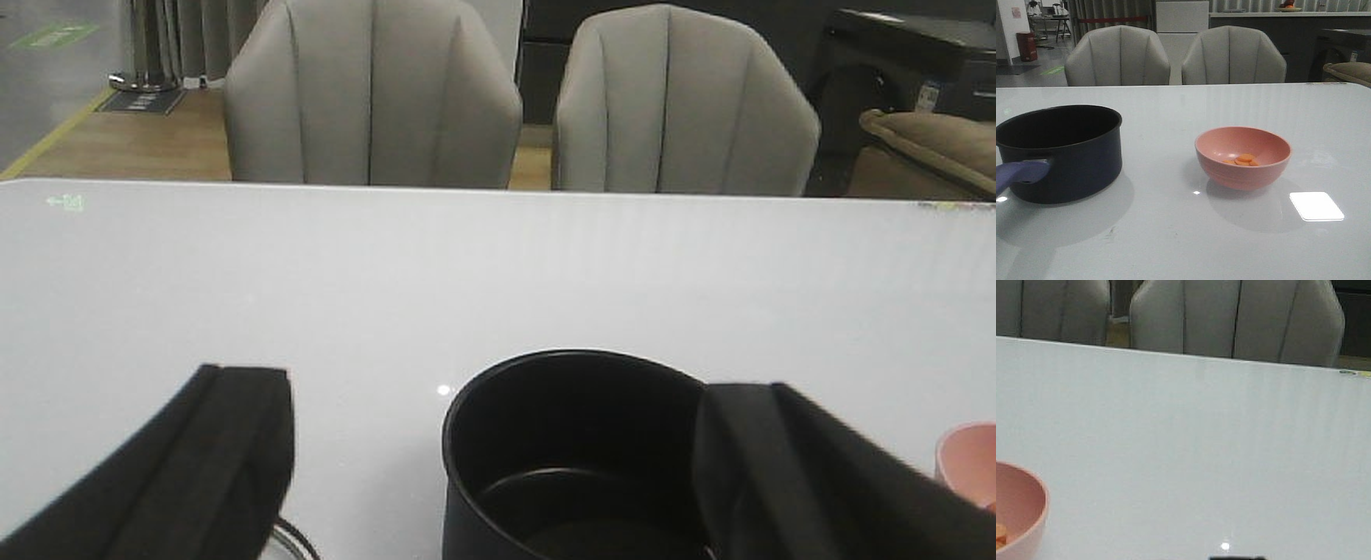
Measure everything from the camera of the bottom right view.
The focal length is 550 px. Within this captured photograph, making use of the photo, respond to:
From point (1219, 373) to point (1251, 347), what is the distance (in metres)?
0.50

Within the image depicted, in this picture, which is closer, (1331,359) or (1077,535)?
(1077,535)

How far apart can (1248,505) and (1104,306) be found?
34.47 inches

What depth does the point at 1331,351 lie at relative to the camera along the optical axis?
1206 millimetres

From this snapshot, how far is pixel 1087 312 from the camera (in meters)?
1.30

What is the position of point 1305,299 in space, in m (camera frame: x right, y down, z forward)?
(0.269, -0.266, 1.248)

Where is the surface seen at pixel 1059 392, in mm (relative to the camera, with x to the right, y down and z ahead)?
(-159, -34, 716)

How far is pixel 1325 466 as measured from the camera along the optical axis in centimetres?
58.1

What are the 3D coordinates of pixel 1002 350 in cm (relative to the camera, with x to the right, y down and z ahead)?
(-27.9, -10.7, 86.3)

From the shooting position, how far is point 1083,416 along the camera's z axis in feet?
2.14

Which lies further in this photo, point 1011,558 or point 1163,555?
point 1163,555

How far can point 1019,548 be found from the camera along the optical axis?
32.6cm

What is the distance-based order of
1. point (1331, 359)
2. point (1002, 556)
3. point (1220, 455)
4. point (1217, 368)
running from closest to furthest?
1. point (1002, 556)
2. point (1220, 455)
3. point (1217, 368)
4. point (1331, 359)

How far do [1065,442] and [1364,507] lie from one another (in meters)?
0.31

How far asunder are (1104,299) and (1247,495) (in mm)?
864

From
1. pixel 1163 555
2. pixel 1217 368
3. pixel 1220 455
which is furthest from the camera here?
pixel 1217 368

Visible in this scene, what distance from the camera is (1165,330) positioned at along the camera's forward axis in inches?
50.50

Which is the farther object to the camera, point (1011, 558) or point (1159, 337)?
point (1159, 337)

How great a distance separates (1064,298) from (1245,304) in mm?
431

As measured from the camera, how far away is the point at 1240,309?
132.4cm

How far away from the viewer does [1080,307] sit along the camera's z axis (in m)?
1.31

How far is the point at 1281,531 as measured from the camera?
18.23 inches

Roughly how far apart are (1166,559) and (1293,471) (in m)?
0.20
